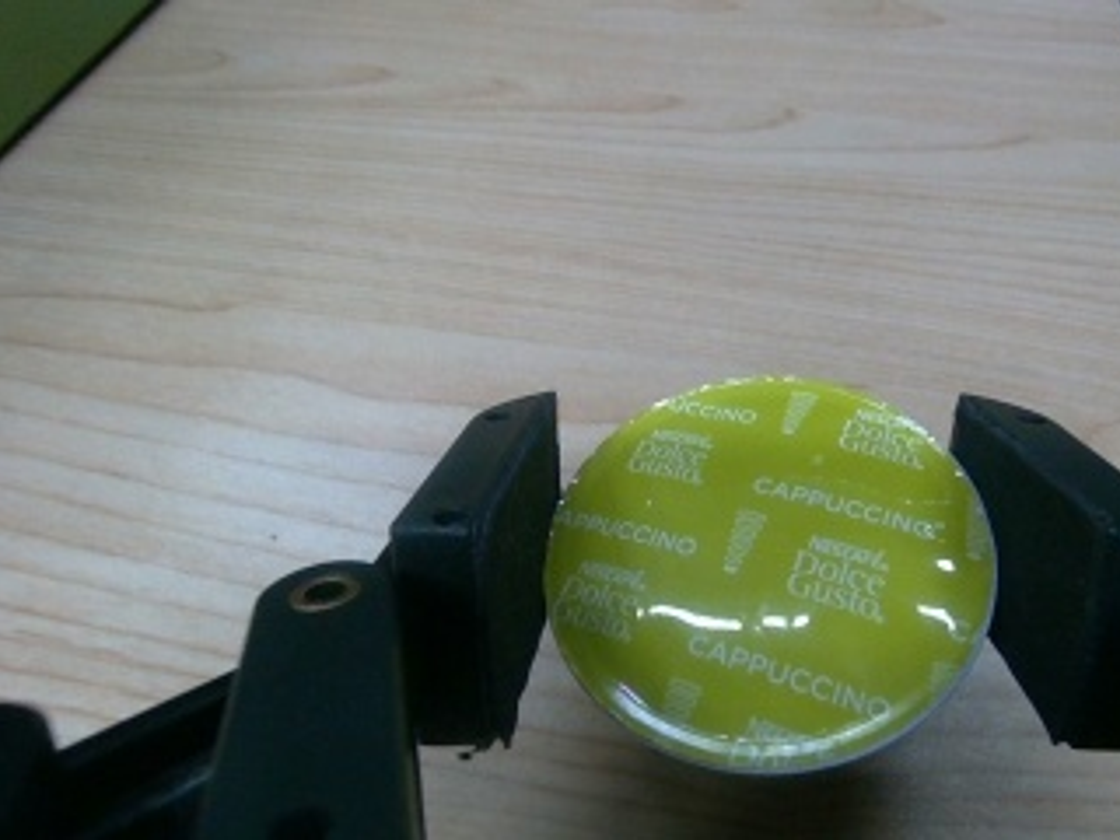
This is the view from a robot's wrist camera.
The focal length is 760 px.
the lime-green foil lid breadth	0.045 m
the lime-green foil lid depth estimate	0.075 m
